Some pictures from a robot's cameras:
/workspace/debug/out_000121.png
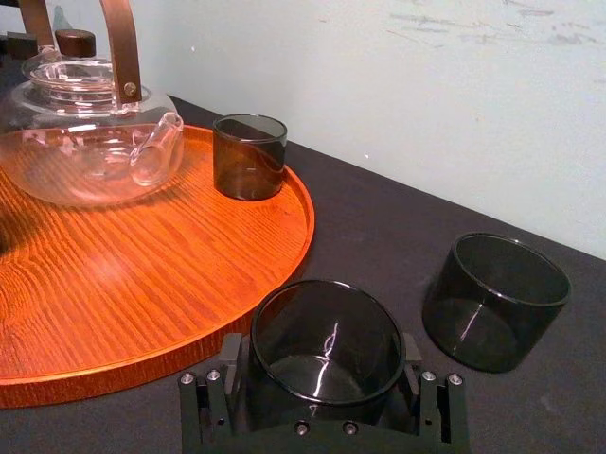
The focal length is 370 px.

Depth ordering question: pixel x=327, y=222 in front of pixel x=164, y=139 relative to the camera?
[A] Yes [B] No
B
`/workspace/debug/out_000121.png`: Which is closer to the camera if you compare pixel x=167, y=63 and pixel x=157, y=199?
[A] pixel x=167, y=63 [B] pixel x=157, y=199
B
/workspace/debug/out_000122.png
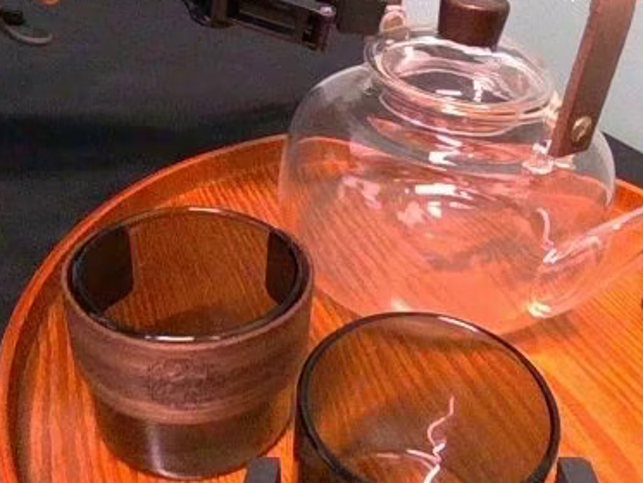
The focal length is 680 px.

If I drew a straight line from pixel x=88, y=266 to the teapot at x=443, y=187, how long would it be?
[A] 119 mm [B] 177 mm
A
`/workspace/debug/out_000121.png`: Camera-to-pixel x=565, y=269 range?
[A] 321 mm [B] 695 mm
A
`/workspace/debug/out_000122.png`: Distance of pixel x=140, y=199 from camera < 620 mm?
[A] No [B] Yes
B
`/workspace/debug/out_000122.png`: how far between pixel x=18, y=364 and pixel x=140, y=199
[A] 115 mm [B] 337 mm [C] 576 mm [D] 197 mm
A
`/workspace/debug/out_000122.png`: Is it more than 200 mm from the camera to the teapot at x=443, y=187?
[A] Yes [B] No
A
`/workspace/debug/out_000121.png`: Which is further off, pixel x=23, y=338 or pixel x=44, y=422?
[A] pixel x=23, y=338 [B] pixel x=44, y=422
A
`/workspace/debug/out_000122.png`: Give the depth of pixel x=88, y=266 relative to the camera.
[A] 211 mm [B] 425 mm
A
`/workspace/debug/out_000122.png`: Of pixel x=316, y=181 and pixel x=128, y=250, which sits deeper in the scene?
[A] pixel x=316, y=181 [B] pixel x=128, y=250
A
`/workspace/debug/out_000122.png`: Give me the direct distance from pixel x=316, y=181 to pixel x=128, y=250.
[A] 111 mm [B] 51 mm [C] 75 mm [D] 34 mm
C
